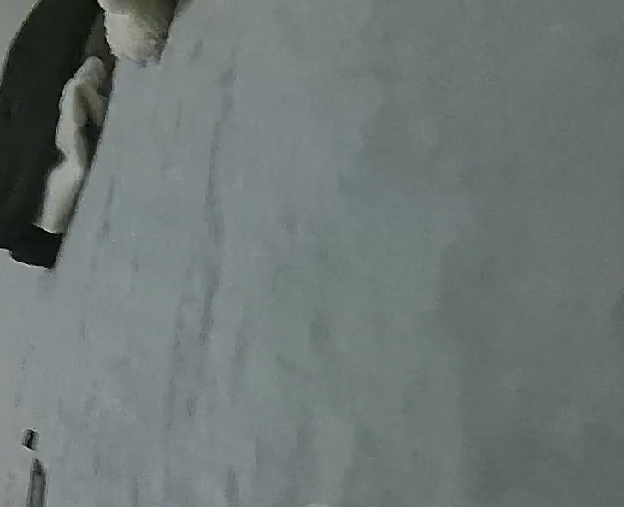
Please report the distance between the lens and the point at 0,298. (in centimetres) Close to 172.2 centimetres.
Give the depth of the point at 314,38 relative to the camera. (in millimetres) Approximately 254 millimetres.
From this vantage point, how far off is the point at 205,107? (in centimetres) About 37.1 centimetres from the camera.
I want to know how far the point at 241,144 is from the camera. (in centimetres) Its depth is about 30.5 centimetres.
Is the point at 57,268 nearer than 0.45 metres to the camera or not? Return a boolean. false
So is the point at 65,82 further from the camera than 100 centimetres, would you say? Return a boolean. false
